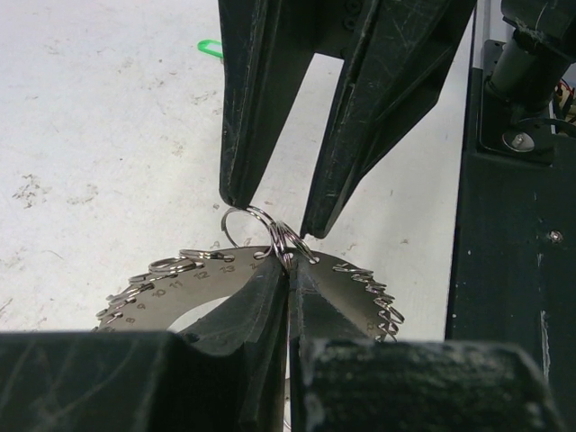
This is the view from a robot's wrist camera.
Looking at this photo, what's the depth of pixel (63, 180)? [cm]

34.0

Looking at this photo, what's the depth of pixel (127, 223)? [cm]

31.4

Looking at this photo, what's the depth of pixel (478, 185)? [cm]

34.2

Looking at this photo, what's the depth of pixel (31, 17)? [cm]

49.3

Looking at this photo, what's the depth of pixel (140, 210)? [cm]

32.2

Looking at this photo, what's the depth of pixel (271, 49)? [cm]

11.5

